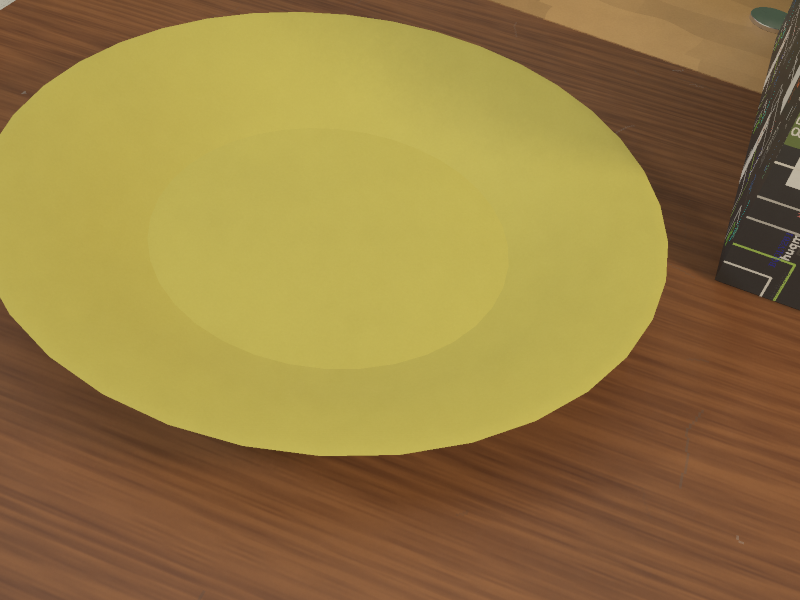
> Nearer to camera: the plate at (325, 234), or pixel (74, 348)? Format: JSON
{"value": "pixel (74, 348)"}
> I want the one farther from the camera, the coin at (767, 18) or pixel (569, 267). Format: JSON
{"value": "coin at (767, 18)"}
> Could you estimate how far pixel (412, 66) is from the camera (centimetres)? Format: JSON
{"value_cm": 28.4}
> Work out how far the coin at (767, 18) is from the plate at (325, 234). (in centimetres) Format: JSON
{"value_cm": 23.6}
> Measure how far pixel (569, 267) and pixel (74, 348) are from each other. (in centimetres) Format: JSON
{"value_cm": 12.2}
